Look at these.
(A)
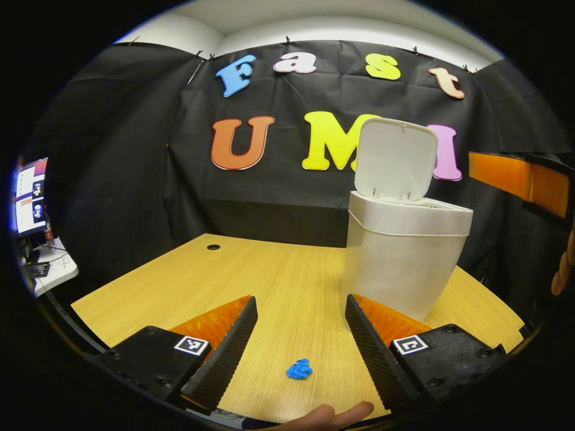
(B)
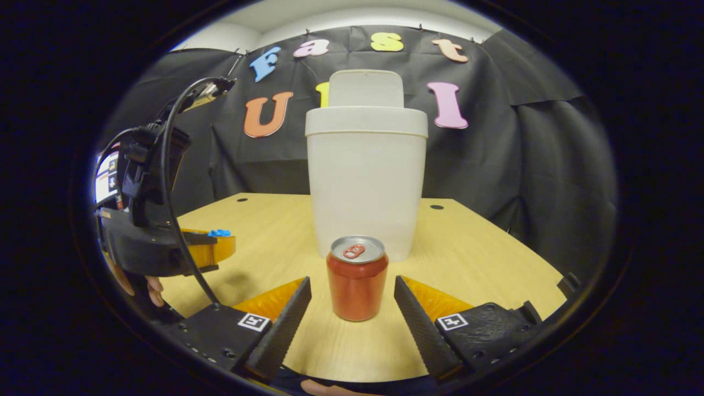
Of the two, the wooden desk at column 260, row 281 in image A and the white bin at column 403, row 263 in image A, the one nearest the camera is the white bin.
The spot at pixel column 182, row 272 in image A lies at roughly sixteen inches from the camera.
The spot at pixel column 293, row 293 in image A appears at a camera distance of fifteen inches.
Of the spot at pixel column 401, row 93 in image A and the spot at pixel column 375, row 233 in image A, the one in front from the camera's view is the spot at pixel column 375, row 233 in image A.
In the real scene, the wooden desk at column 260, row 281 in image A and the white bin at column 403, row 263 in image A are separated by twelve inches, point to point.
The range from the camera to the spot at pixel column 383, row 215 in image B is eleven inches.
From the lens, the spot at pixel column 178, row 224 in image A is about thirty-five inches away.
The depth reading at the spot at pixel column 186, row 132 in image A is thirty-one inches.
